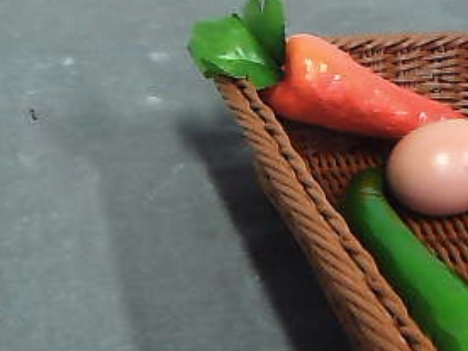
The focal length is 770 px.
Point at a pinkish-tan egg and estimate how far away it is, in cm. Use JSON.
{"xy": [446, 167], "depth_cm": 34.6}
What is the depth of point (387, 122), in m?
0.380
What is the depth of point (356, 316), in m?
0.234
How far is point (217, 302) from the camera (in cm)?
33.1
